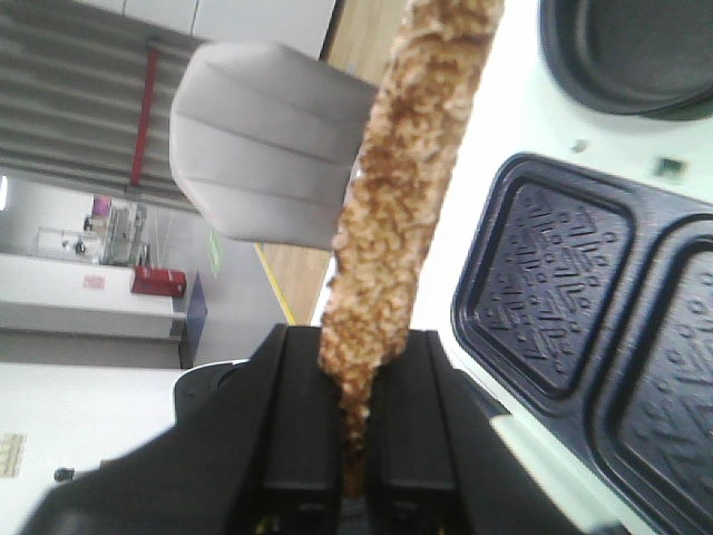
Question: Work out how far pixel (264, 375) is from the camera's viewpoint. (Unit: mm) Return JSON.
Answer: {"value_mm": 88}

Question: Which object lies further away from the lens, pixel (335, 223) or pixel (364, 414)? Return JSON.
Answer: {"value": "pixel (335, 223)"}

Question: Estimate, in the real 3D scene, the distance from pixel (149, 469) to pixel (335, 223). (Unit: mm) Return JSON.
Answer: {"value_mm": 1405}

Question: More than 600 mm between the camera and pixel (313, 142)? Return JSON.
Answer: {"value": true}

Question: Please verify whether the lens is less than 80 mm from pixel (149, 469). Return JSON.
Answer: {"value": true}

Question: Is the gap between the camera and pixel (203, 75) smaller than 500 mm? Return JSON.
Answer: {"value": false}

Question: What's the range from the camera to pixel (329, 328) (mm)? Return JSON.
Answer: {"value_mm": 95}

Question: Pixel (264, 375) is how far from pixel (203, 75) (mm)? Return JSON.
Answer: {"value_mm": 1365}

